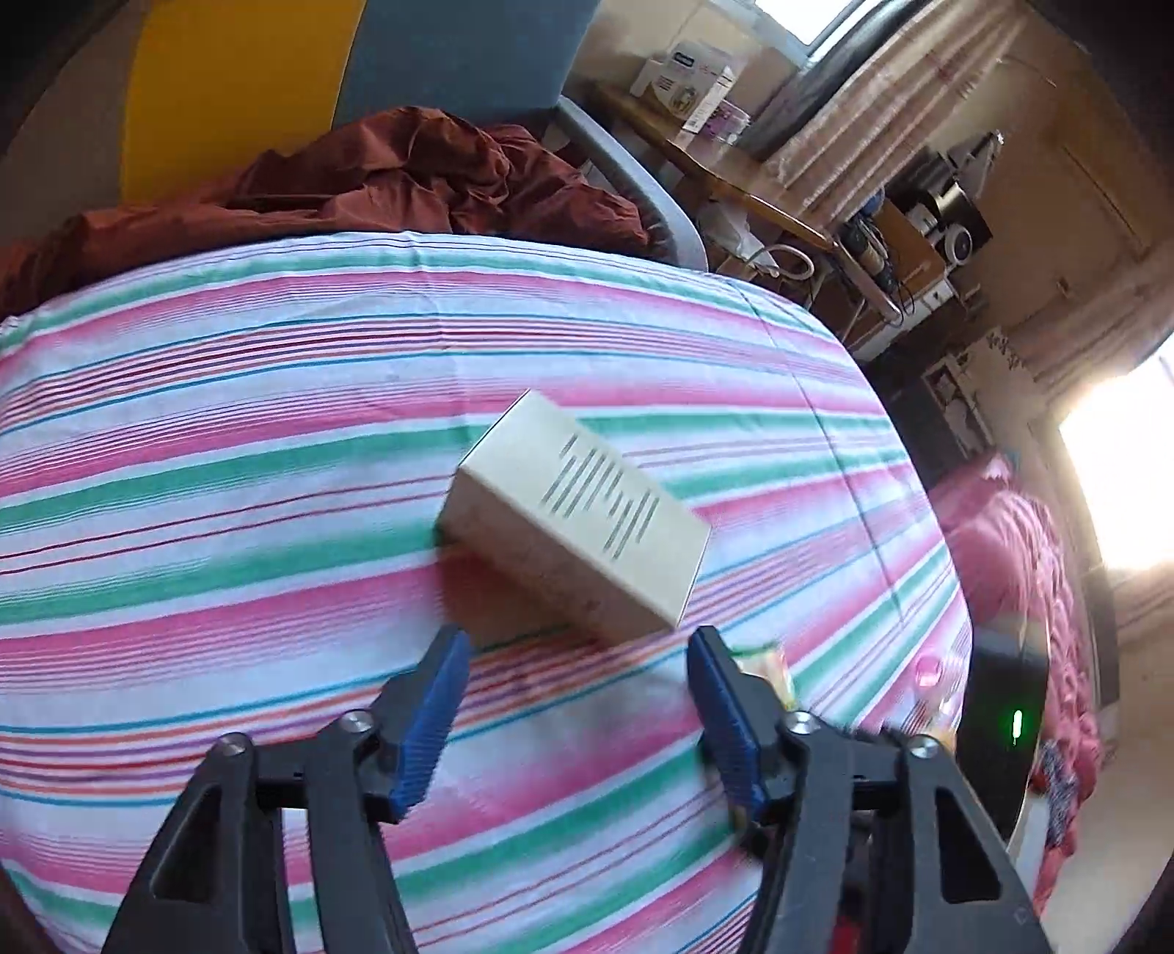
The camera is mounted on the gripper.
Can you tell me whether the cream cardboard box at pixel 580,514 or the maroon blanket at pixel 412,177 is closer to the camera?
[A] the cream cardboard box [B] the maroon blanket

[A]

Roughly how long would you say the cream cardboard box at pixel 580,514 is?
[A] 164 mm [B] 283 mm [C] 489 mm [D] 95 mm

[D]

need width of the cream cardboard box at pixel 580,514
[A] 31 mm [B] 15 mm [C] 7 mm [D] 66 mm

[D]

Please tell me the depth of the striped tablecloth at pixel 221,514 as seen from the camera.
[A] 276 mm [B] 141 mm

[B]

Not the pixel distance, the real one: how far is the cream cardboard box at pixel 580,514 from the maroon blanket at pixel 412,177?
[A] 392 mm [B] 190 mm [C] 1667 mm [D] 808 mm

[A]

